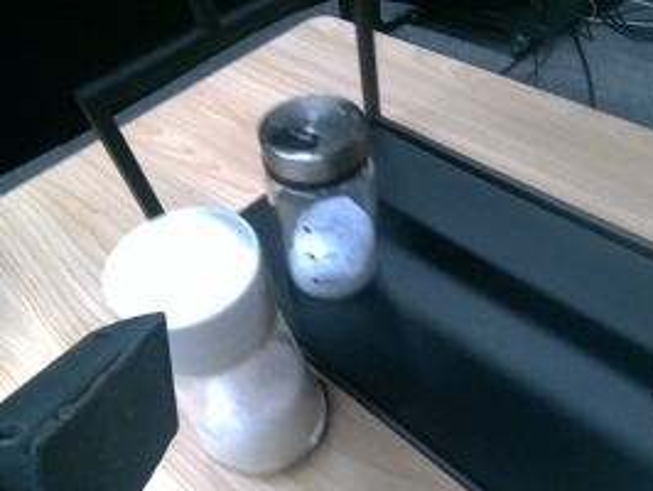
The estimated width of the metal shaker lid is 5.0 centimeters.
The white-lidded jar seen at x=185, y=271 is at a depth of 17.9 centimeters.
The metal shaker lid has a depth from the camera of 25.2 centimeters.
